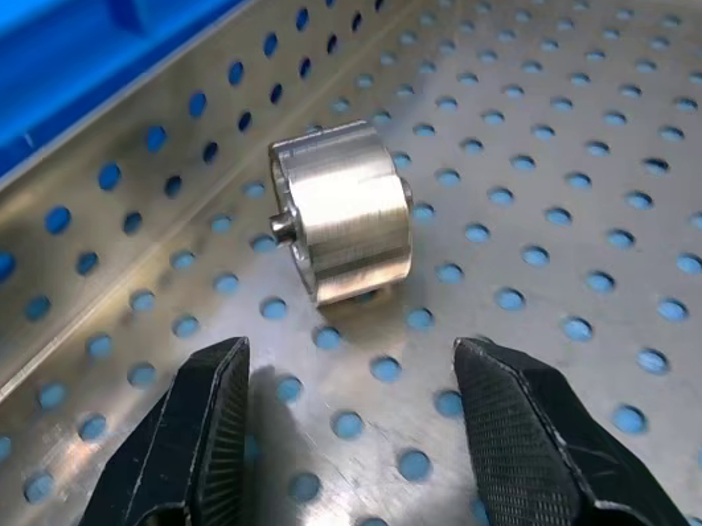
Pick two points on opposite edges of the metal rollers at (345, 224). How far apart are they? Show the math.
Real span ≈ 3.6 cm
Edges: (318, 132), (365, 293)
Apparent span = √((365 − 318)² + (293 − 132)²) = 168 px
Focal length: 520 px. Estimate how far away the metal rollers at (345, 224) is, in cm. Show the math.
Distance from the camera = focal length × real span ÷ apparent span = 520 × 3.6 ÷ 168 = 11.1 cm
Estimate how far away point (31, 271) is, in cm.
10.9
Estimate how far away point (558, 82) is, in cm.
15.7
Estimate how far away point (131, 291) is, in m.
0.128
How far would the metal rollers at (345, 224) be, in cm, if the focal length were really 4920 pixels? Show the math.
Distance from the camera = focal length × real span ÷ apparent span = 4920 × 3.6 ÷ 168 = 105.4 cm
